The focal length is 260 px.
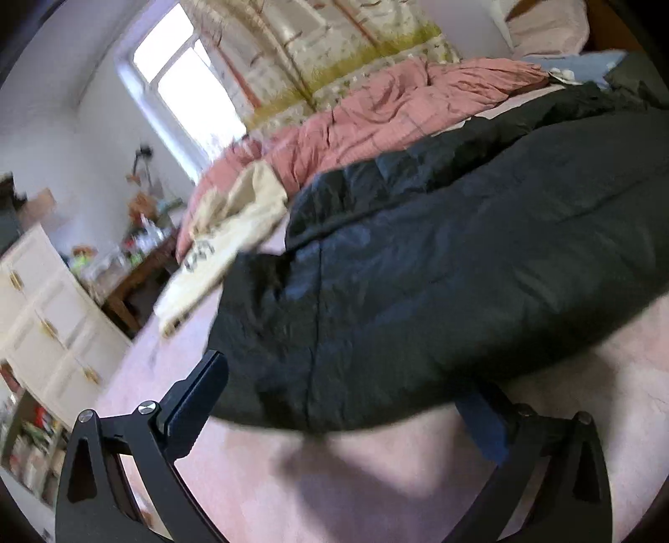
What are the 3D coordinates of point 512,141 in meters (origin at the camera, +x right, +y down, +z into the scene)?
(0.149, -0.115, 0.151)

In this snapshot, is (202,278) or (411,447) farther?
(202,278)

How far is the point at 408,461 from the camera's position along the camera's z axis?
0.087m

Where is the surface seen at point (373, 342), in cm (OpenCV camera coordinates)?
(1.7, 2.7, 10.6)

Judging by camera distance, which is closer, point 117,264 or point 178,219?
point 117,264

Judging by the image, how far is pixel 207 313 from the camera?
1.307 ft

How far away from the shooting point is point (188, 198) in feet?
5.158

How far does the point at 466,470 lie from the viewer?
0.229ft

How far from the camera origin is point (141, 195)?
1.445 m

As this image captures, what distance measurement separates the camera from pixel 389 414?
96 millimetres

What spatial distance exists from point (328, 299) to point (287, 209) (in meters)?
0.580

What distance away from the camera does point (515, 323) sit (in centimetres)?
6.8

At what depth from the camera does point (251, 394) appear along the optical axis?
121mm

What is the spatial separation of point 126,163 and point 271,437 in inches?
88.66

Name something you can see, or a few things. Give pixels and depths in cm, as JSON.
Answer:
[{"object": "cream hoodie", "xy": [234, 234], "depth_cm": 55.1}, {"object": "pink bed cover", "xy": [418, 468], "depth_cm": 8.2}, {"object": "pink duvet", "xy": [376, 117], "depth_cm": 66.5}, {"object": "large black quilted jacket", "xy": [439, 272], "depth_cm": 10.5}]

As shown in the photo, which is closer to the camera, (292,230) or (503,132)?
(503,132)

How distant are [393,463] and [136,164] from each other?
2111 mm

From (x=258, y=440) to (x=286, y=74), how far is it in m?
1.410
